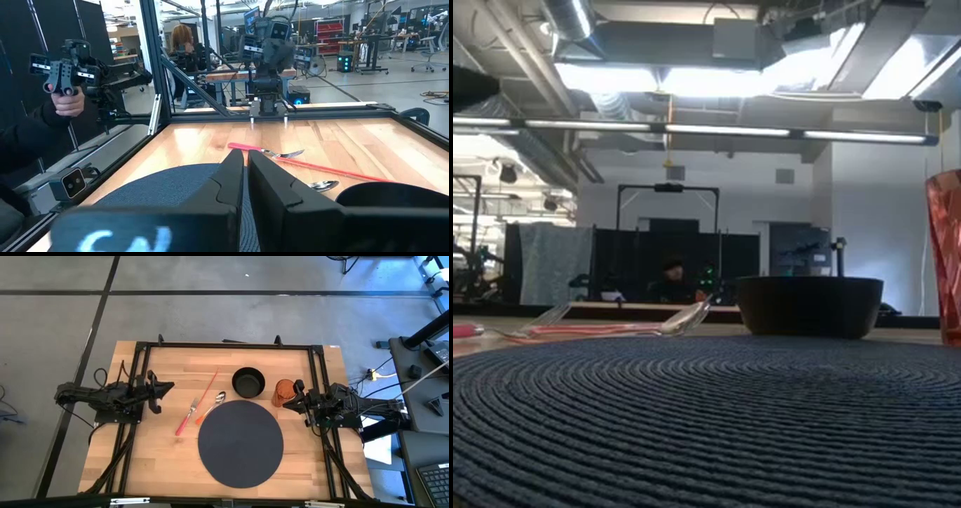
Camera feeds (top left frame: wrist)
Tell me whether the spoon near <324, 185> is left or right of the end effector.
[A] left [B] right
B
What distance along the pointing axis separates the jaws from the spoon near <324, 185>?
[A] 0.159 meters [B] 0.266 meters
B
